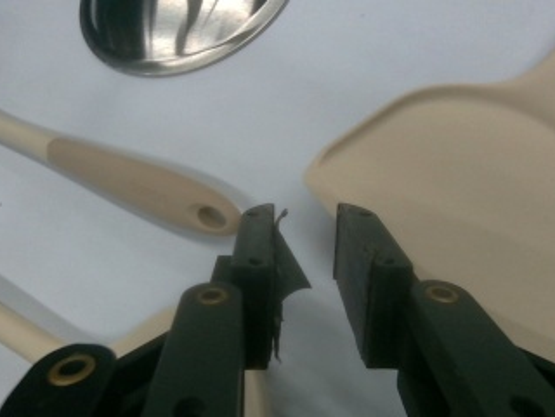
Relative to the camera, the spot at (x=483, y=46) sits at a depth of 18cm.
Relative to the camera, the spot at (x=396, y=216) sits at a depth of 16cm.
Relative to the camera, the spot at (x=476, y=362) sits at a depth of 5cm.
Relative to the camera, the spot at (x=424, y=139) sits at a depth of 17cm.
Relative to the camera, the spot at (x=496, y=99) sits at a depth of 17cm.
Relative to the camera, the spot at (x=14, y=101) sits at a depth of 24cm.
